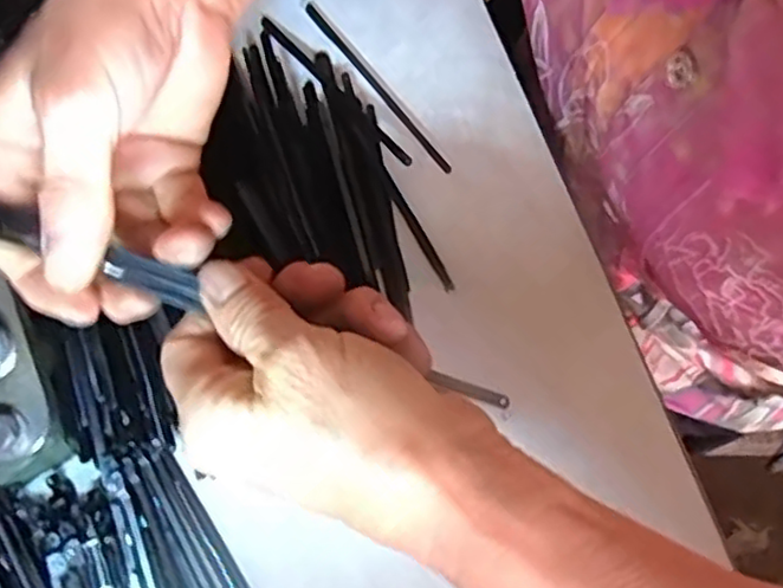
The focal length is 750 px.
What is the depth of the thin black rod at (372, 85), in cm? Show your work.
Endpoints: (305, 3), (452, 171)
Physical size ≈ 9.8 cm
Size in the image = sqrt((452 - 305)^2 + (171 - 3)^2) = 223 px
Depth = focal length * physical size / size in the image = 750 * 9.8 / 223 = 33.0 cm
